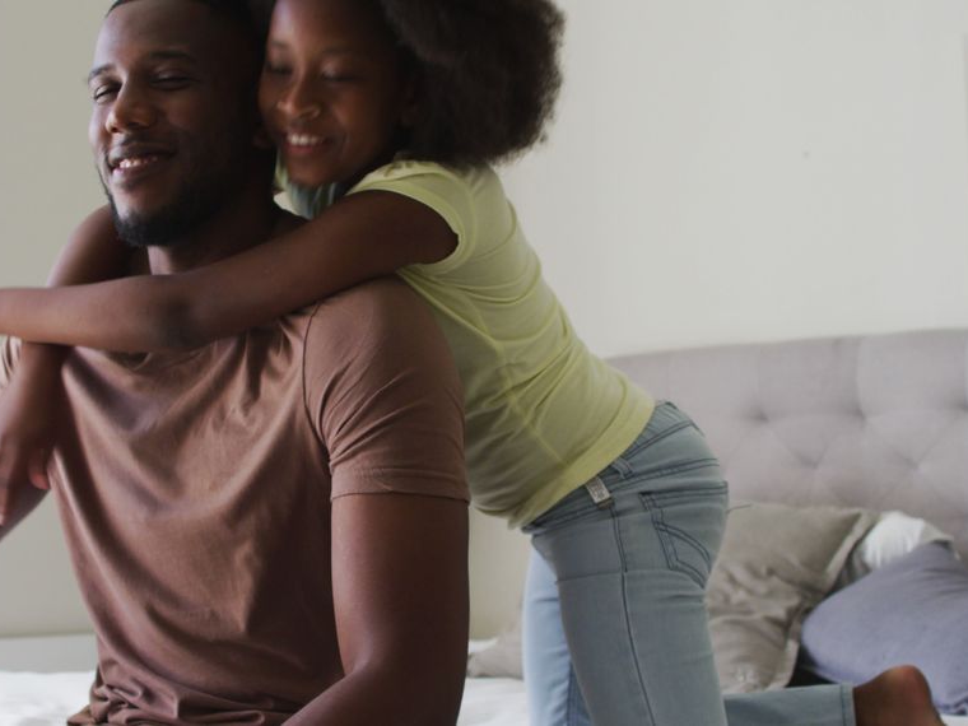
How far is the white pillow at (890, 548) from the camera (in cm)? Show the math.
Opposite edges: (832, 589), (953, 550)
True span ≈ 23.4 cm
Span in pixels = √((953 − 832)² + (589 − 550)²) = 127 px
Focal length ≈ 1350 px
Depth = focal length × true span ÷ span in pixels = 1350 × 23.4 ÷ 127 = 248.7 cm
